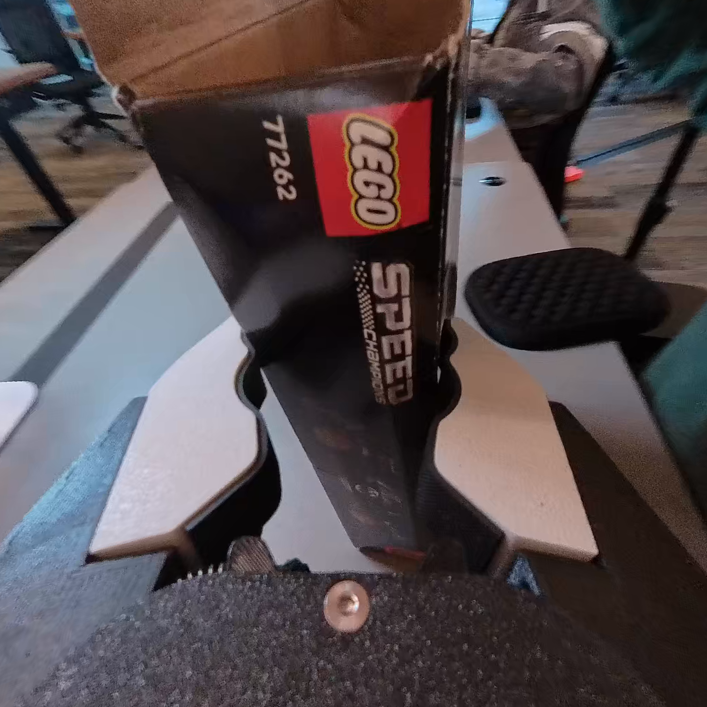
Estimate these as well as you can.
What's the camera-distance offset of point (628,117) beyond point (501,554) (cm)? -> 251.9
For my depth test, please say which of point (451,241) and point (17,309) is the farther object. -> point (17,309)
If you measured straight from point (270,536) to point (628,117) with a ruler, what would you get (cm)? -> 351.9
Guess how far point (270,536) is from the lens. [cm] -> 26.7
